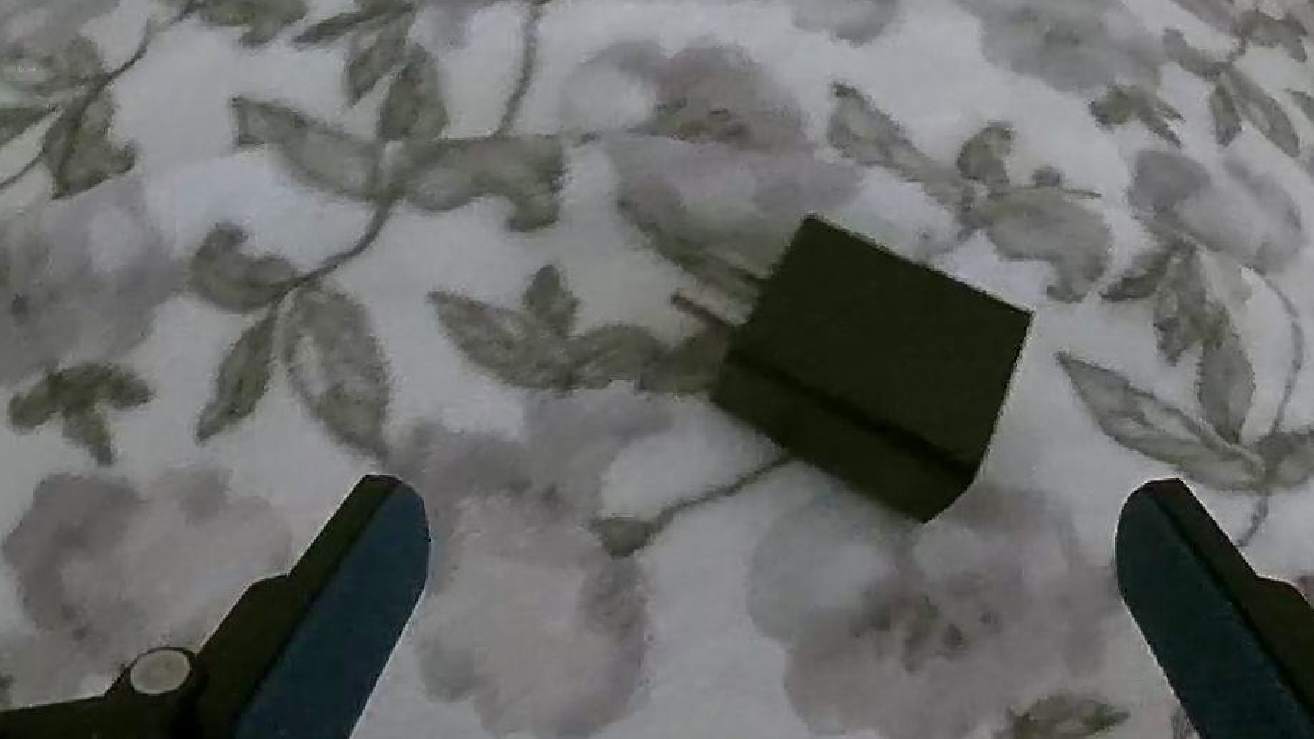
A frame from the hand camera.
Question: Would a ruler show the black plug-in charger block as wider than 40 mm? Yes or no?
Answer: yes

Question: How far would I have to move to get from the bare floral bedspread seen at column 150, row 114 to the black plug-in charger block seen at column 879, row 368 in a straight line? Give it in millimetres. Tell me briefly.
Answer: Approximately 184 mm.

